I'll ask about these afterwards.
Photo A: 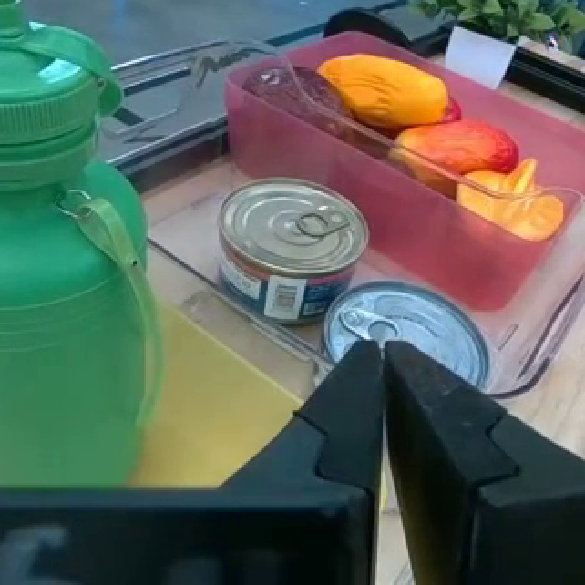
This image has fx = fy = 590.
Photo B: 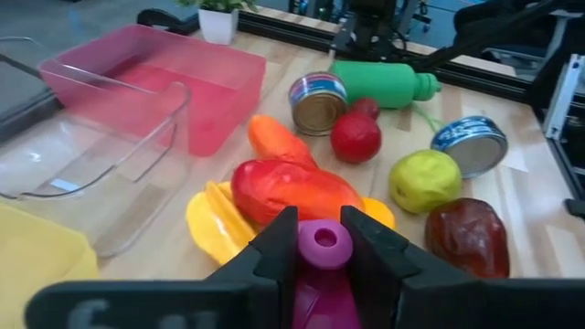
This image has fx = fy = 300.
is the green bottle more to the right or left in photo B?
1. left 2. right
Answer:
2
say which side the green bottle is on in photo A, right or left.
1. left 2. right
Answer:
1
